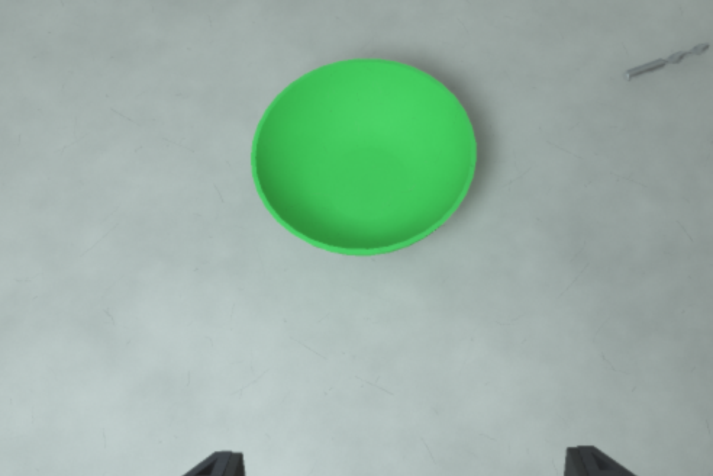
[request] Which is nearer the gripper: the drill bit, or the bowl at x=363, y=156?
[reply] Of the drill bit and the bowl, the one the claw is nearest to is the bowl.
[request] Estimate how far the spot at x=229, y=54 sits to the left or right of the gripper tips. (in mm) No need to be exact.
[reply] The lateral move that lines the hand up with the spot at x=229, y=54 is 127 millimeters to the left.
[request] What is the separation between the fingertips and the spot at x=55, y=132 in mm? No need to be exact.
[reply] The separation between the fingertips and the spot at x=55, y=132 measures 438 millimeters.
[request] Would the gripper still be short of the spot at x=558, y=343 after advancing 120 millimeters in the direction it points? True or false?
[reply] true
[request] In the picture from the camera on the wrist, what's the up/down difference between the spot at x=229, y=54 and the gripper's direction line in mm? No need to be exact.
[reply] The up/down offset of the spot at x=229, y=54 from the tool axis, in the gripper's own frame, is 52 millimeters up.
[request] Would the spot at x=229, y=54 remain out ahead of the end effector after it moves 800 millimeters forward? True or false?
[reply] false
